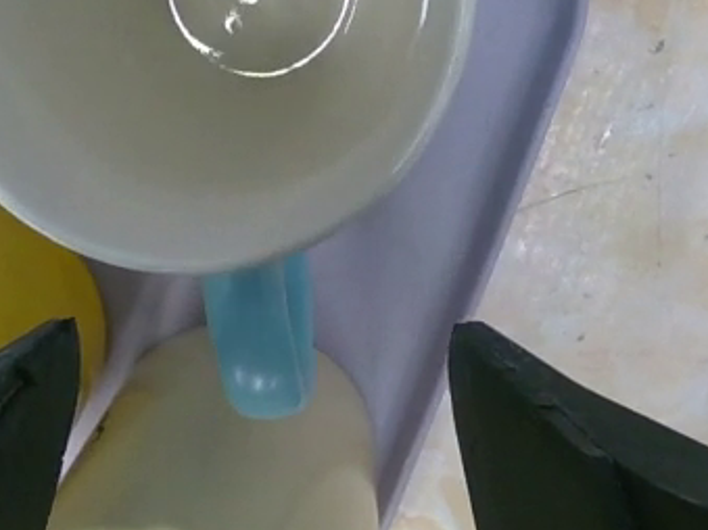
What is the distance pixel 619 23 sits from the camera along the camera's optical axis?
8.22 inches

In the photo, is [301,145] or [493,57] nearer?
[301,145]

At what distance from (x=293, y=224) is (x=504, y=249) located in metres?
0.118

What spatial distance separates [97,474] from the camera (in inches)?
6.49

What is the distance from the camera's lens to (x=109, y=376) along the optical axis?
238mm

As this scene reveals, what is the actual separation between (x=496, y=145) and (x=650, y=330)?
7.0 centimetres

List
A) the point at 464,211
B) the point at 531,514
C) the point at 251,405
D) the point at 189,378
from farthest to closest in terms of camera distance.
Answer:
the point at 464,211 > the point at 189,378 > the point at 251,405 > the point at 531,514

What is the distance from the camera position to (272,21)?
200mm

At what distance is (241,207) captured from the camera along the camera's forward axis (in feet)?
0.433

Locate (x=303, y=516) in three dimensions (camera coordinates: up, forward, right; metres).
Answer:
(-0.049, 0.163, -0.010)

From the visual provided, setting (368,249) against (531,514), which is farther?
(368,249)

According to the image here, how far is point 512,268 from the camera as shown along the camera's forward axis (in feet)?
0.756

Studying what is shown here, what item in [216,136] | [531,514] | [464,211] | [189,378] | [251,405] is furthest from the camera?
[464,211]

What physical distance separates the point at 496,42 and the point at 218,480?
0.126 m

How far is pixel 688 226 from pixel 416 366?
3.24 inches

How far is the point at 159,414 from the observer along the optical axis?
18.5 cm

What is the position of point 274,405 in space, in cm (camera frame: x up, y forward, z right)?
(-2.4, 14.2, -1.4)

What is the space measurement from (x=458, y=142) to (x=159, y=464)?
0.365ft

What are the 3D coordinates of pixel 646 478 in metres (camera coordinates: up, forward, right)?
(-0.020, 0.080, 0.027)

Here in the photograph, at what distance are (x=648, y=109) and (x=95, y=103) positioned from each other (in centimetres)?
14.3

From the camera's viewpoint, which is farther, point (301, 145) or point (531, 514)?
point (301, 145)

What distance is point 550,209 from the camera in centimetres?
22.5

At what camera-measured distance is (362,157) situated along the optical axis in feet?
0.402
